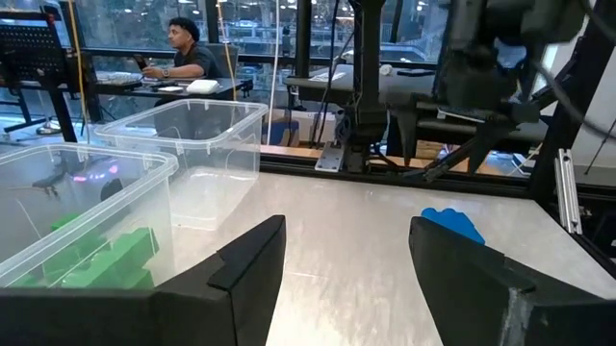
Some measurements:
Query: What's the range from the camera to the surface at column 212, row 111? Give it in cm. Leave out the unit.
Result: 61.4
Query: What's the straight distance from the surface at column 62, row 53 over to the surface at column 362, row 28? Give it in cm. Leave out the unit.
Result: 211.3
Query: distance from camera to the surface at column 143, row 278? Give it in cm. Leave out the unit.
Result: 33.5
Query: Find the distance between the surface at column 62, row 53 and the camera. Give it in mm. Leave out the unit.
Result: 1857
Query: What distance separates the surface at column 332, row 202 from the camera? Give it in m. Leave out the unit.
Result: 0.565
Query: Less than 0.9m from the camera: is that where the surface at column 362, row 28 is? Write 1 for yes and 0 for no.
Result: 1
